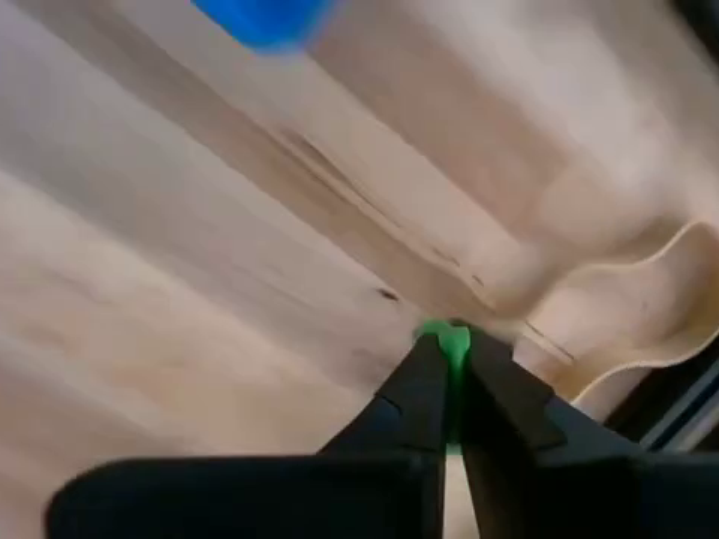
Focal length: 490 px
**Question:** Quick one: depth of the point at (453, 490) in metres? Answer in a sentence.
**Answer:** Measured from the camera, the point at (453, 490) is 0.218 metres away.

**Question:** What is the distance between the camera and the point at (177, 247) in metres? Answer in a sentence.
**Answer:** The point at (177, 247) has a depth from the camera of 0.176 metres.

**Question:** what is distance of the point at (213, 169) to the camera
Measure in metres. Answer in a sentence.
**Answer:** From the lens, the point at (213, 169) is about 0.170 metres away.

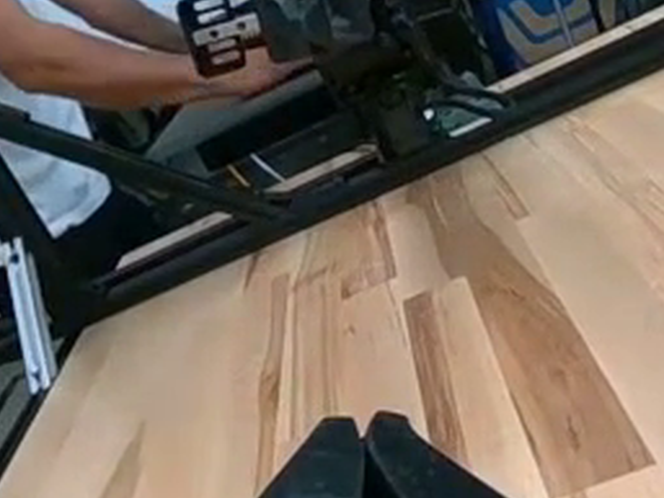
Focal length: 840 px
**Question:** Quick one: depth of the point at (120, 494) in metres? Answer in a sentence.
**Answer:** Measured from the camera, the point at (120, 494) is 0.491 metres away.

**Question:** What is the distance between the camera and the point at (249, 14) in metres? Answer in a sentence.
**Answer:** The point at (249, 14) has a depth from the camera of 0.580 metres.

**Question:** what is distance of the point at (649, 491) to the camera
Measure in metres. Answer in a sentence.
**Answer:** From the lens, the point at (649, 491) is about 0.322 metres away.

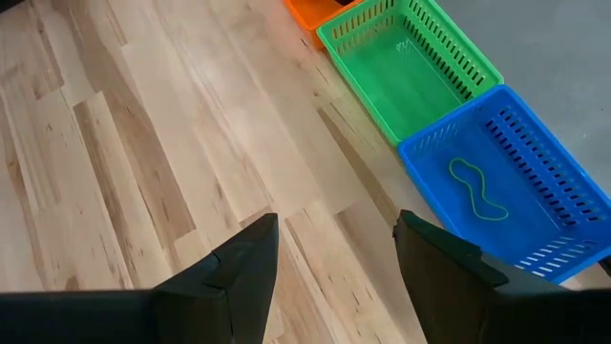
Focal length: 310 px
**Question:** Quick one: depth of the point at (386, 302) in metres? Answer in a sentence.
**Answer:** Measured from the camera, the point at (386, 302) is 0.292 metres away.

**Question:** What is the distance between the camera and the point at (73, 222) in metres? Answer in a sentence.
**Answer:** The point at (73, 222) has a depth from the camera of 0.358 metres.

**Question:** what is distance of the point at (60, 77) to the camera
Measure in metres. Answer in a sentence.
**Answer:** From the lens, the point at (60, 77) is about 0.416 metres away.

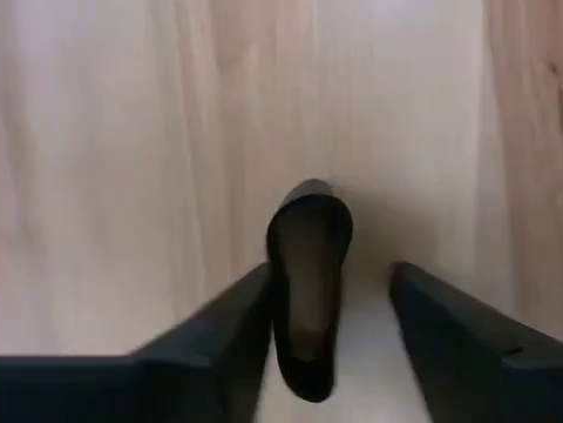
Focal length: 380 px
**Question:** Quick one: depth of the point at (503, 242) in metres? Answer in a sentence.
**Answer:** Measured from the camera, the point at (503, 242) is 0.097 metres away.

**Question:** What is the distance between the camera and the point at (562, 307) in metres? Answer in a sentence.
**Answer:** The point at (562, 307) has a depth from the camera of 0.097 metres.

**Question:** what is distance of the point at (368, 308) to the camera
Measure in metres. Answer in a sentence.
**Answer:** From the lens, the point at (368, 308) is about 0.105 metres away.

